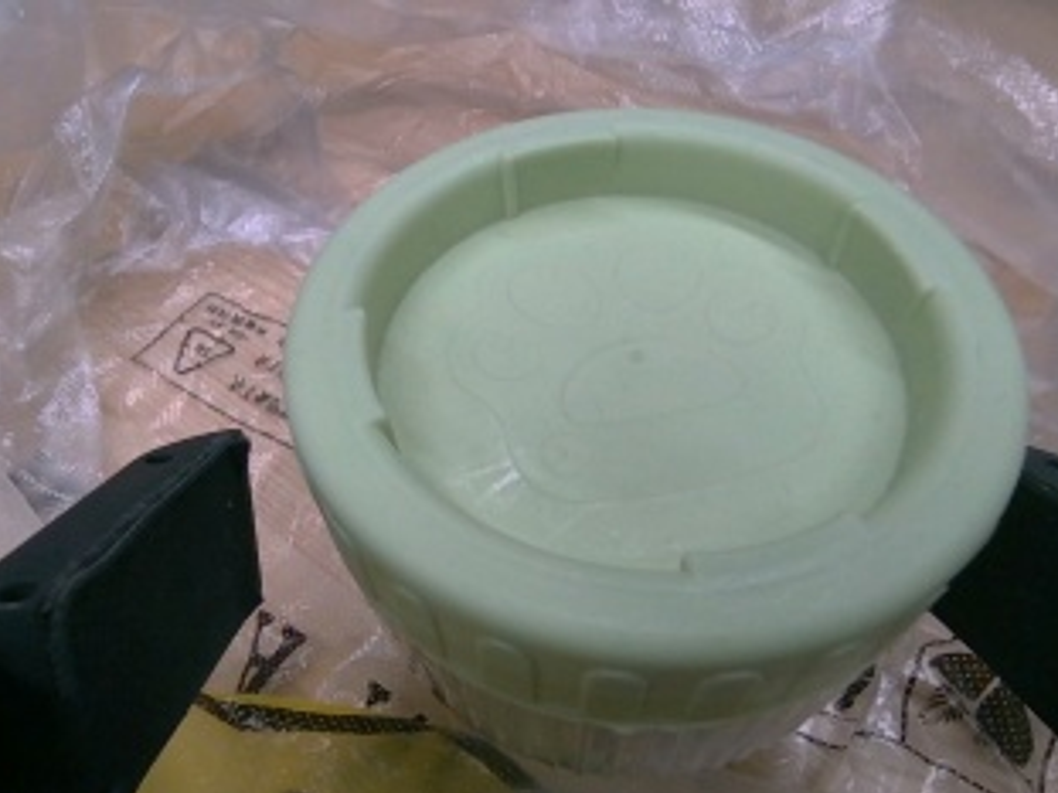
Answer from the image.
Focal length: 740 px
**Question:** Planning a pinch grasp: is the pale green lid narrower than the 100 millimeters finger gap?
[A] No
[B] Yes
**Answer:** B

